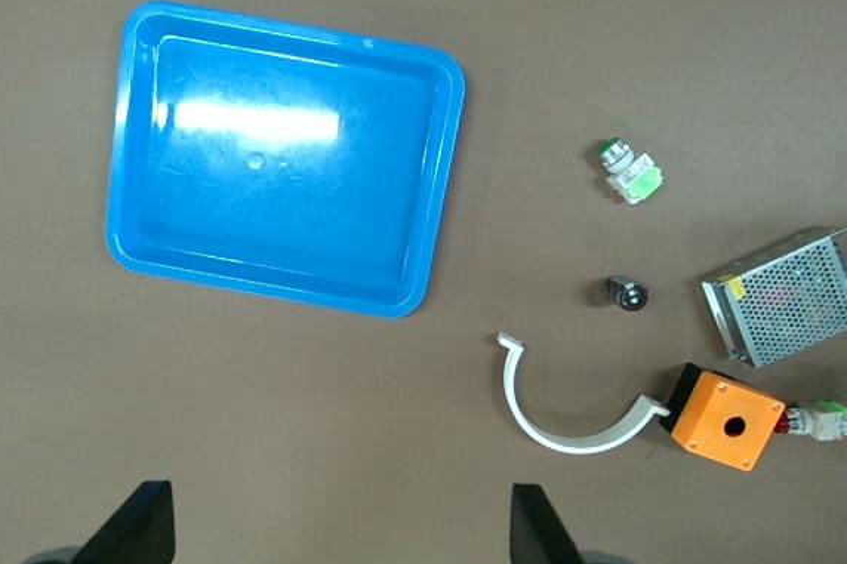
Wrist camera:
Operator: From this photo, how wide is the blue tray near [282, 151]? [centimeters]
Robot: About 33.3 cm.
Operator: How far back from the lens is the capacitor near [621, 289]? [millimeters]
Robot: About 562 mm.
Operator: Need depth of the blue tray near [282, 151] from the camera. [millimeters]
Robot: About 587 mm.
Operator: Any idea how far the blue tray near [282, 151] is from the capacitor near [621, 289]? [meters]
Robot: About 0.366 m.
